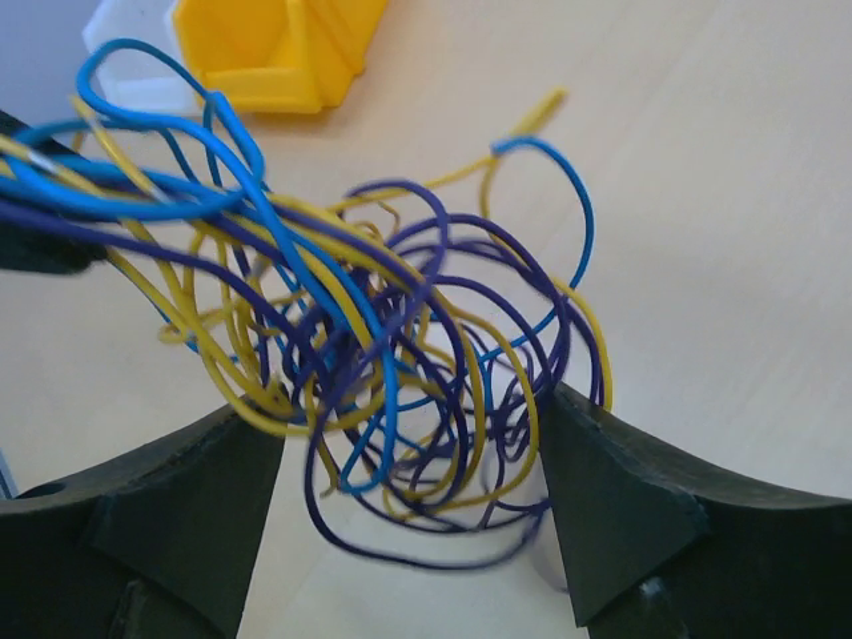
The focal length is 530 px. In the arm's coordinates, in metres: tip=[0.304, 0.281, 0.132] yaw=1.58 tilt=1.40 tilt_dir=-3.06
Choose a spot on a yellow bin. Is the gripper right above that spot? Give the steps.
Yellow bin: pixel (282, 56)
Going straight down, the gripper lands at: (410, 391)
Gap right in the picture ≈ -0.151 m
Gap up in the picture ≈ 0.339 m
Picture right, in the arm's axes = (cos(yaw), sin(yaw)) = (cos(1.58), sin(1.58)) = (-0.009, 1.000)
Picture up, in the arm's axes = (-sin(yaw), cos(yaw)) = (-1.000, -0.009)
Move = gap right * picture right + gap up * picture up = -0.151 * (-0.009, 1.000) + 0.339 * (-1.000, -0.009) = (-0.338, -0.154) m
Target = tip + move = (0.304, 0.281) + (-0.338, -0.154) = (-0.034, 0.127) m
Distance to move = sqrt((-0.338)^2 + (-0.154)^2) = 0.371 m
Lined up (within 0.02 m)? 0.371 >= 0.02, so no
